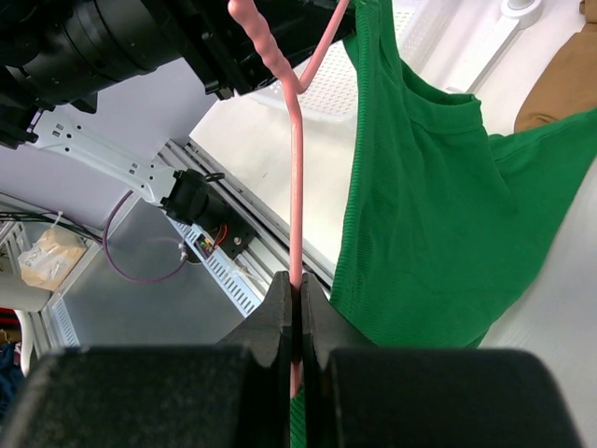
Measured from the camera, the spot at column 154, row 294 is 743 mm away.
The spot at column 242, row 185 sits 729 mm from the camera.
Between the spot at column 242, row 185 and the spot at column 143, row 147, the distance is 325 mm.
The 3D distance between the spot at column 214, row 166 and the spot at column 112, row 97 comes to 258 mm.
